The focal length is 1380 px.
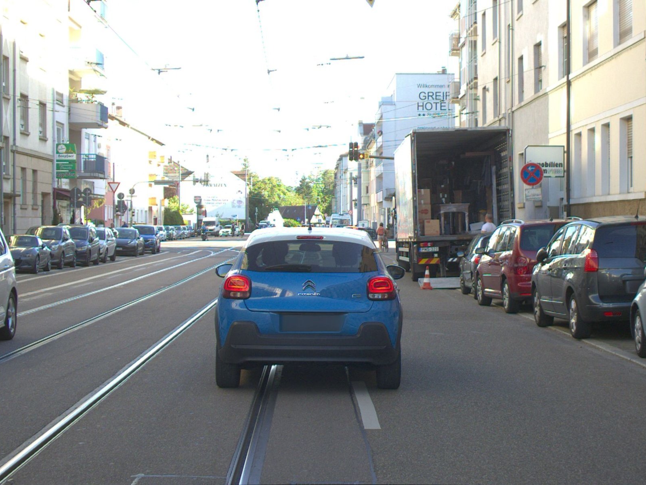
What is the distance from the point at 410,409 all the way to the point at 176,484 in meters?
3.67

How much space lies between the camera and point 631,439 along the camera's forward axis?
988 centimetres

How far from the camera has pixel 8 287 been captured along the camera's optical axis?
17.1 metres

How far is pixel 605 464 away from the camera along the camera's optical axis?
8794 millimetres

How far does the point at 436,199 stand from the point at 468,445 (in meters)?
27.3

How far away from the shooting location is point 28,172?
59242 millimetres

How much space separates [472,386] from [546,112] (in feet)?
110

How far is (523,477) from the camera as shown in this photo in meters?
8.38

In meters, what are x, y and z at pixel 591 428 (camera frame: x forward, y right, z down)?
(10.38, 2.01, 1.38)

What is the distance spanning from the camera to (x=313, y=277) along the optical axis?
469 inches

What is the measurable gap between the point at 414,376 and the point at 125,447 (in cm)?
479

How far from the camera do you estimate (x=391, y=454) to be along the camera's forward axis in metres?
9.10

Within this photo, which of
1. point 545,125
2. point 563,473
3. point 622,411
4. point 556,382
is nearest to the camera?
point 563,473

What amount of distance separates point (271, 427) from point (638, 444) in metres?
2.77

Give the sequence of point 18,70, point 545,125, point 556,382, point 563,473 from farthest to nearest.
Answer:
point 18,70 → point 545,125 → point 556,382 → point 563,473

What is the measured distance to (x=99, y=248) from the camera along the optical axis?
5388 cm

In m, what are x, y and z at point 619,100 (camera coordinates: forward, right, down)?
(34.16, 7.33, -3.48)

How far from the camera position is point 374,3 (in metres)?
25.2

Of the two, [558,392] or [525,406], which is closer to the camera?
[525,406]

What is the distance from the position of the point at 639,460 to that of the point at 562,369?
5642 millimetres

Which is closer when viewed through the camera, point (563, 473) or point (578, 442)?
point (563, 473)

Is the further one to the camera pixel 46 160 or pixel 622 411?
pixel 46 160

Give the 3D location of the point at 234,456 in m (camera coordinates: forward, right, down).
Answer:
(8.96, -0.57, 1.37)
